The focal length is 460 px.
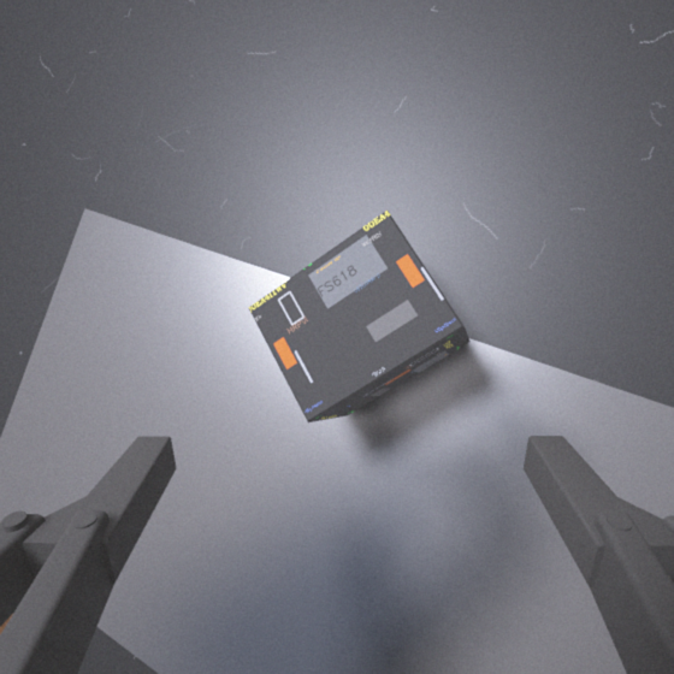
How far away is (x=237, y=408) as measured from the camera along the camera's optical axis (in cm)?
25.8

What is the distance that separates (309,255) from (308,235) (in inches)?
0.47

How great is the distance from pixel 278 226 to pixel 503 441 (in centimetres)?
16.6

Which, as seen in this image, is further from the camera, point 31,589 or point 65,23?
point 65,23

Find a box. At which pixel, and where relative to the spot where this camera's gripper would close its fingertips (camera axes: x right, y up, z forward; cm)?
(358, 321), offset (0.5, 3.9, 5.3)

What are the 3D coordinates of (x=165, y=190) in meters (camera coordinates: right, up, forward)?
(-0.110, 0.093, 0.292)

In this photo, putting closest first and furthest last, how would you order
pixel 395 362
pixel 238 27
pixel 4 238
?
pixel 395 362, pixel 238 27, pixel 4 238

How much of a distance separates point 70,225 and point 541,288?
0.989 feet

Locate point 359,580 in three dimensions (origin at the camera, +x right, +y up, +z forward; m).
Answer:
(0.011, -0.120, 0.226)

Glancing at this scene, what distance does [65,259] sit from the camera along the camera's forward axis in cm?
31.3

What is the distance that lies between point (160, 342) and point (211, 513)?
10.5 centimetres

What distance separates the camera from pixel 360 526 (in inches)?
9.02

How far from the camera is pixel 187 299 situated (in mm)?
277

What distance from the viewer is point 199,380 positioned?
0.268 m

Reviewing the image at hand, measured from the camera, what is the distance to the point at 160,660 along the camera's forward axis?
255mm

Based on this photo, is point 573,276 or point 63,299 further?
point 63,299

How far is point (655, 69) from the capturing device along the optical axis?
0.211 m

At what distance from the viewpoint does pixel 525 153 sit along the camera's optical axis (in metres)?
0.225
